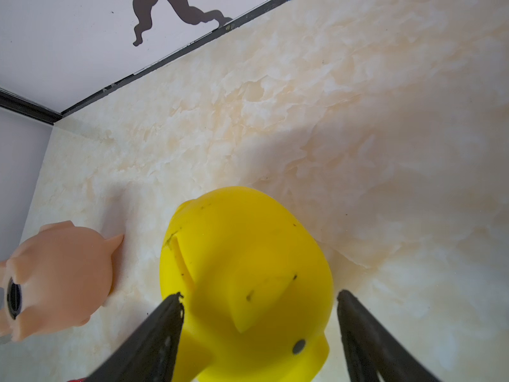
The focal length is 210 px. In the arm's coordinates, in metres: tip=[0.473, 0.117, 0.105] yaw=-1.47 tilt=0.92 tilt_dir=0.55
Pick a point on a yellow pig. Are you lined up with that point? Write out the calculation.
Yellow pig: pixel (241, 238)
Where the gripper would land, going straight down: (259, 306)
Offset right in the picture ≈ -0.002 m
Offset up in the picture ≈ 0.026 m
Picture right, in the arm's axes = (cos(yaw), sin(yaw)) = (cos(-1.47), sin(-1.47)) = (0.101, -0.995)
Picture up, in the arm's axes = (-sin(yaw), cos(yaw)) = (0.995, 0.101)
Move = offset right × picture right + offset up × picture up = -0.002 × (0.101, -0.995) + 0.026 × (0.995, 0.101) = (0.026, 0.005) m
Goal = tip + move = (0.473, 0.117) + (0.026, 0.005) = (0.499, 0.122) m
Distance to move = √(0.026² + 0.005²) = 0.026 m
Lined up (within 0.02 m)? 0.026 ≥ 0.02, so no
